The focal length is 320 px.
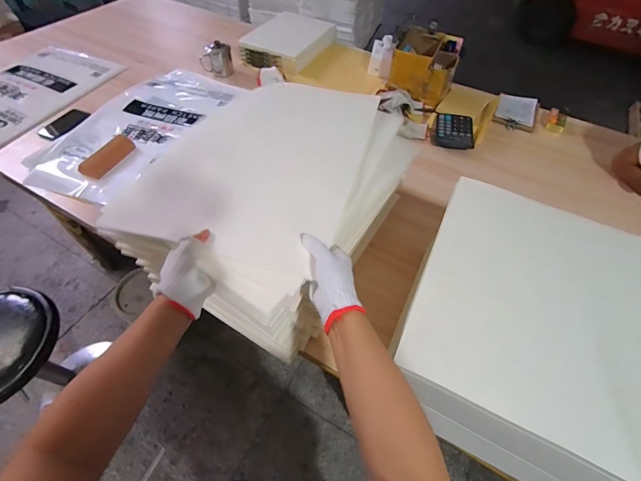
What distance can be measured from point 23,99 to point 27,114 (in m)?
0.080

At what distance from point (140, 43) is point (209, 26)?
1.098 ft

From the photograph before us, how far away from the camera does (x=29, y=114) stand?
39.83 inches

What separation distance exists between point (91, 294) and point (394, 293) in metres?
1.550

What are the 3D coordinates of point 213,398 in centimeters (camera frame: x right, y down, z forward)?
(-43.3, 63.8, 128.9)

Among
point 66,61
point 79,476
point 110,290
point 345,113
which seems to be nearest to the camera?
point 79,476

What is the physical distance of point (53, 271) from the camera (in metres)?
1.596

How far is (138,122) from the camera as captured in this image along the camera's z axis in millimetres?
1007

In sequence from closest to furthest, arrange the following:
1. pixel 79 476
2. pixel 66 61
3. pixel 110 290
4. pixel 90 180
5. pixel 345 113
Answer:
pixel 79 476 → pixel 345 113 → pixel 90 180 → pixel 66 61 → pixel 110 290

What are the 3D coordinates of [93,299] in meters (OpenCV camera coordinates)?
(-1.086, 0.283, 1.524)

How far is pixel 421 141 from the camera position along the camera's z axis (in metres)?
1.028

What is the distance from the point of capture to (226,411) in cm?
126.8

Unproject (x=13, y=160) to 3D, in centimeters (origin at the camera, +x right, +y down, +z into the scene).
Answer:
(-89.1, -23.1, 92.5)

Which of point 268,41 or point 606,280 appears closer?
point 606,280

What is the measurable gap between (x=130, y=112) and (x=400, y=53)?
0.928 metres

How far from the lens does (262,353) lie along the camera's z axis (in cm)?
137.7

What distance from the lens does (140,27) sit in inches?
59.07

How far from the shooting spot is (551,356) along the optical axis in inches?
29.49

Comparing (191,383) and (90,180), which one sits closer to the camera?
(90,180)

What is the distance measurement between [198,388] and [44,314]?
0.622 metres

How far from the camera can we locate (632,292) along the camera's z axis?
2.175 feet

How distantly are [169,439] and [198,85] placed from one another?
4.286ft

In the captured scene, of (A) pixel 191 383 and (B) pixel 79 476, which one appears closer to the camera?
(B) pixel 79 476
